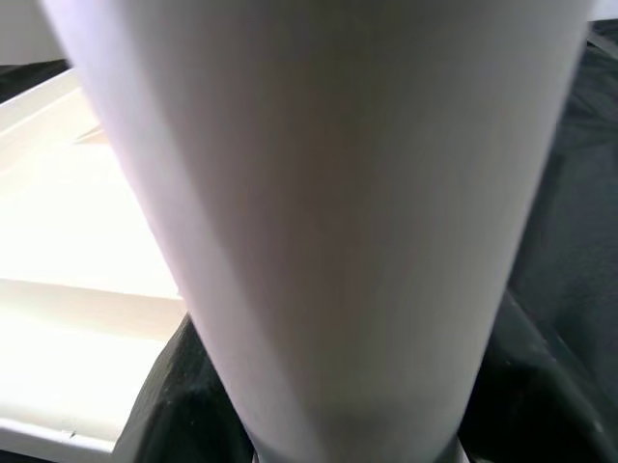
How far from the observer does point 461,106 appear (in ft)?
0.143

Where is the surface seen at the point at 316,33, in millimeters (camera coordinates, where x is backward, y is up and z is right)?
(-37, 19, 1)

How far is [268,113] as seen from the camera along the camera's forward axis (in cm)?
4.3

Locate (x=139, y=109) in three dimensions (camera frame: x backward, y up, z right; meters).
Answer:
(-0.045, 0.014, -0.020)

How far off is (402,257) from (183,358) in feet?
0.128

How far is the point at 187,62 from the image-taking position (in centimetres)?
4.1

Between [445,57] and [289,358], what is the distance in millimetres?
46

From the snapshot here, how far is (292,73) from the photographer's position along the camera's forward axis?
0.040 metres

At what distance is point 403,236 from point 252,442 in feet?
0.143

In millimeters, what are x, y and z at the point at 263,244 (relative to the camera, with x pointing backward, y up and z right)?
(-51, -2, -6)

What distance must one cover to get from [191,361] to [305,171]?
0.125 ft

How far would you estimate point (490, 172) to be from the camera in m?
0.049

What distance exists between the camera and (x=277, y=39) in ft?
0.125

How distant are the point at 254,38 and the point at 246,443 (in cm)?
6.1

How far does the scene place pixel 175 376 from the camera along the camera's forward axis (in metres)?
0.062

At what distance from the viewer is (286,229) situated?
50mm

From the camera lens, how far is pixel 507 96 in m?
0.044

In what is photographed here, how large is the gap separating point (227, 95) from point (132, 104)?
12mm
